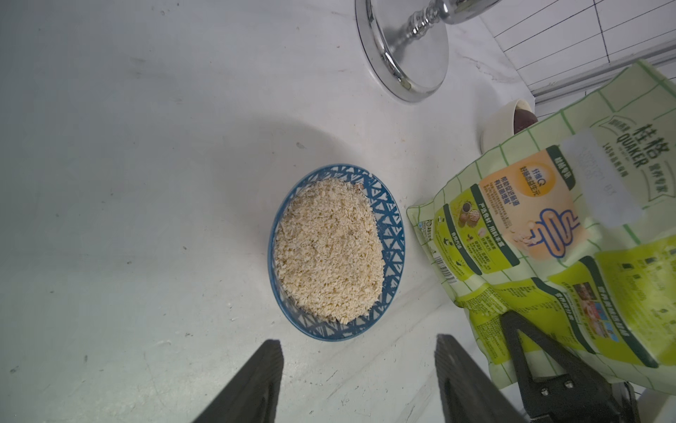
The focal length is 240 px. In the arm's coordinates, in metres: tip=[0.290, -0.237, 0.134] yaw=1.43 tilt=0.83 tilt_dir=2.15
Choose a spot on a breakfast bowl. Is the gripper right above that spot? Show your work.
Breakfast bowl: at (393, 234)
Spot straight below the gripper: (281, 305)
Offset right in the picture ≈ 0.103 m
Offset up in the picture ≈ 0.037 m
Picture right, in the arm's axes = (cos(yaw), sin(yaw)) = (cos(1.43), sin(1.43)) = (0.140, 0.990)
Picture up, in the arm's axes = (-sin(yaw), cos(yaw)) = (-0.990, 0.140)
Move = offset right * picture right + offset up * picture up = 0.103 * (0.140, 0.990) + 0.037 * (-0.990, 0.140) = (-0.022, 0.107) m
Goal = tip + move = (0.290, -0.237) + (-0.022, 0.107) = (0.268, -0.130) m
Length of the move = sqrt((-0.022)^2 + 0.107^2) = 0.109 m
Lined up (within 0.02 m)? 0.109 >= 0.02, so no
